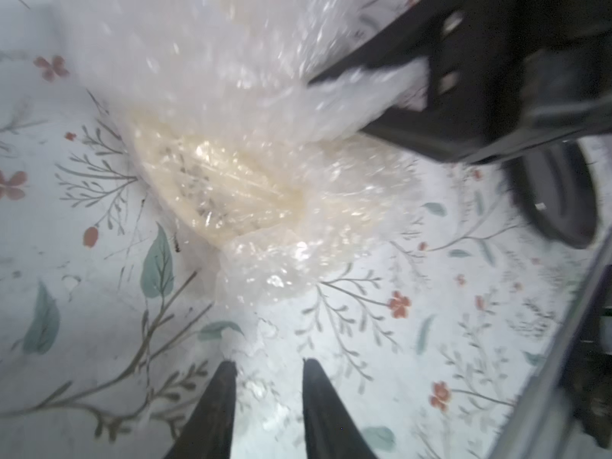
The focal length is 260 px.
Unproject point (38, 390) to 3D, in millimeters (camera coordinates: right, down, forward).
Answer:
(-101, 57, 87)

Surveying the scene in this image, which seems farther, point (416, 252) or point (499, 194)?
point (499, 194)

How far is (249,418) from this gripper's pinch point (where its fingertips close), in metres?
0.044

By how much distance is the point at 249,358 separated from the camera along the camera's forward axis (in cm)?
12.3

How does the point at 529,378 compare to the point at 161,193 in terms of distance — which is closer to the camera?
the point at 161,193

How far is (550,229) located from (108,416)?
37.8 centimetres

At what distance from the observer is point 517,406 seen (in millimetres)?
216

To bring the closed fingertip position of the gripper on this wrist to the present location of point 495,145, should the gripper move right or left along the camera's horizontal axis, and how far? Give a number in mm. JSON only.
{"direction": "right", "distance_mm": 86}

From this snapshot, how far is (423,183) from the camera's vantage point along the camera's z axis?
0.697 feet

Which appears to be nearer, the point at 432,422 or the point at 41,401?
the point at 41,401

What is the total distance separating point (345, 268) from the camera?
0.160 meters

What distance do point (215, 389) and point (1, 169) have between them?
0.391 ft

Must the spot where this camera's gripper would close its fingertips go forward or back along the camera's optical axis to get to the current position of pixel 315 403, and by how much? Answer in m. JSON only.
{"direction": "back", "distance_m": 0.023}

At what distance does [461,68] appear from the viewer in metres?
0.112

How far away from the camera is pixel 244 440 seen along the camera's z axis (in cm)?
11.6

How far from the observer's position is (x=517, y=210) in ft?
0.882

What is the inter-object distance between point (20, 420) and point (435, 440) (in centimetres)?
21.0

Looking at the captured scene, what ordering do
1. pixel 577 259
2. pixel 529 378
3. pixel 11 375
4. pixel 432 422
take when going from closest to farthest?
pixel 11 375 < pixel 432 422 < pixel 529 378 < pixel 577 259

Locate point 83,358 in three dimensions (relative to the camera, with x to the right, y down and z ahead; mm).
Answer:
(-89, 48, 94)

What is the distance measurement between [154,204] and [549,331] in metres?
0.334

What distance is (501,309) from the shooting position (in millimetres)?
227

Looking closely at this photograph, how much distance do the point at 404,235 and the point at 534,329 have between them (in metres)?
0.158

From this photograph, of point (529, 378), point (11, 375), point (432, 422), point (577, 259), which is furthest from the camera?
point (577, 259)

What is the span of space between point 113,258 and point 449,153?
15.3 centimetres

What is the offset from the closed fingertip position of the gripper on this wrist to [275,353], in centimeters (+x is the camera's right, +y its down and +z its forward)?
(-0.6, 0.9, 3.5)

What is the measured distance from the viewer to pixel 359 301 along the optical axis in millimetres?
161

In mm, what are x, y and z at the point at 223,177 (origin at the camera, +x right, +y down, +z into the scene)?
(-40, -24, 120)
